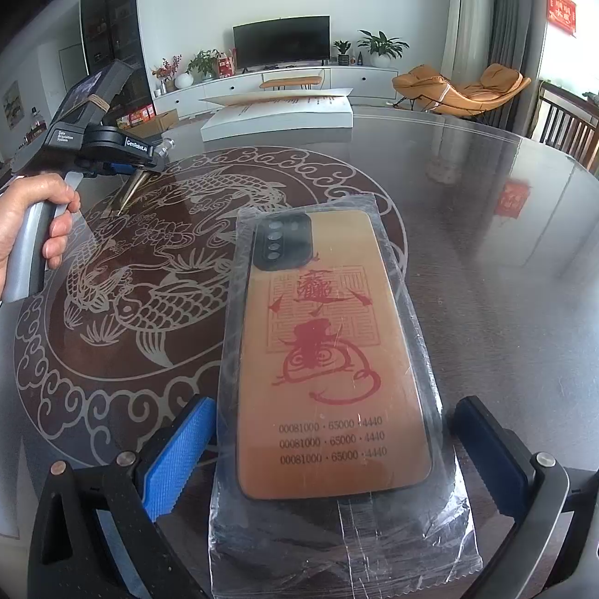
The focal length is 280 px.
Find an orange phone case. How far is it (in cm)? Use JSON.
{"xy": [332, 417], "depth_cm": 9.6}
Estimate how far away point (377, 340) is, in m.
0.11
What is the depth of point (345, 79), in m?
1.86
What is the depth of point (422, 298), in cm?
14.7
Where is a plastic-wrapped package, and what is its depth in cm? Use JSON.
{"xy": [340, 494], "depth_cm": 8.2}
